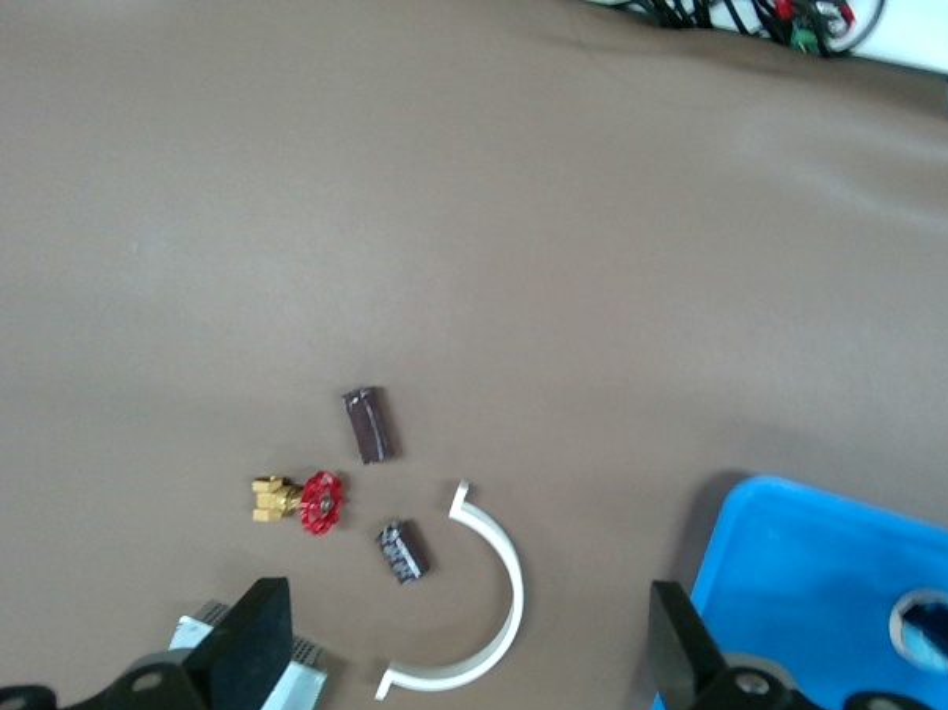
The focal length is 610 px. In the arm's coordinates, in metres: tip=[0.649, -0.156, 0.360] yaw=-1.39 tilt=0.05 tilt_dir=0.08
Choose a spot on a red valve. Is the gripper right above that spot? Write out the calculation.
Red valve: pixel (323, 490)
Going straight down, the gripper lands at: (495, 441)
Offset right in the image ≈ -0.140 m
Offset up in the image ≈ -0.034 m
Image right, in the arm's axes = (cos(yaw), sin(yaw)) = (cos(-1.39), sin(-1.39)) = (0.180, -0.984)
Image up, in the arm's axes = (-sin(yaw), cos(yaw)) = (0.984, 0.180)
Move = offset right × image right + offset up × image up = -0.140 × (0.180, -0.984) + (-0.034) × (0.984, 0.180) = (-0.059, 0.132) m
New position = tip + move = (0.649, -0.156) + (-0.059, 0.132) = (0.590, -0.024) m
Length of the move = √((-0.059)² + 0.132²) = 0.145 m
Lined up (within 0.02 m)? 0.145 ≥ 0.02, so no
